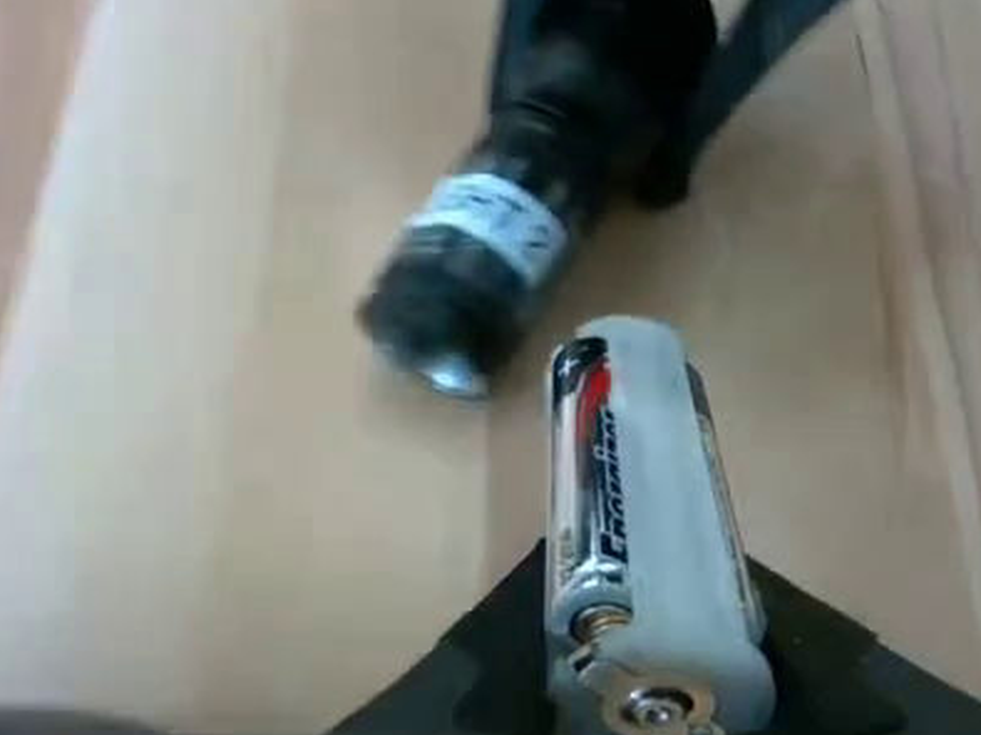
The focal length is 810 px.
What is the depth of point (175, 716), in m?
0.128
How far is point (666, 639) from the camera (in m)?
0.067
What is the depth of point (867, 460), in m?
0.158
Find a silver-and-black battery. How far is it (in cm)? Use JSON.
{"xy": [654, 607], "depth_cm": 6.9}
